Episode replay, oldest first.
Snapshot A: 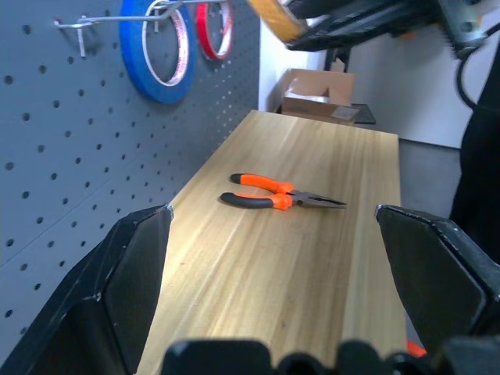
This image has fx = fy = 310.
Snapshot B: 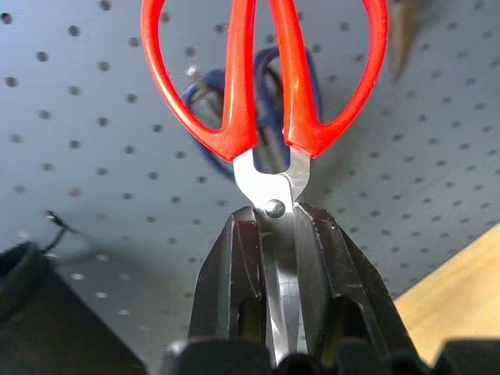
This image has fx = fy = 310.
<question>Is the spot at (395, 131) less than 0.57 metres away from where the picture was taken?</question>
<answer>Yes.</answer>
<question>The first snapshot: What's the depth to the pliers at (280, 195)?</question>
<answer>0.412 metres.</answer>
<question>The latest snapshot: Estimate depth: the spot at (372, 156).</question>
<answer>0.251 metres.</answer>
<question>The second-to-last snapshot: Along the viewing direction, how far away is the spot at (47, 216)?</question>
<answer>0.224 metres.</answer>
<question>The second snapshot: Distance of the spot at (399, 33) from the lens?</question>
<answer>0.218 metres.</answer>
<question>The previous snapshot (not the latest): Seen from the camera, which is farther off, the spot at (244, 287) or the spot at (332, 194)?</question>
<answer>The spot at (332, 194).</answer>
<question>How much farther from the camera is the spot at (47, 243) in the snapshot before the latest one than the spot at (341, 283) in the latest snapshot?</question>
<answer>0.166 metres.</answer>
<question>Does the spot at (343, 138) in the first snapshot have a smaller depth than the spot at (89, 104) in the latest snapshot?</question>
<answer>No.</answer>
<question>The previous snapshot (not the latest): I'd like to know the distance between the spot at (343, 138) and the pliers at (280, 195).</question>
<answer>0.237 metres.</answer>
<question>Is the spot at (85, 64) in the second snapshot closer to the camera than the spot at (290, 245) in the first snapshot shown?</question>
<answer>Yes.</answer>
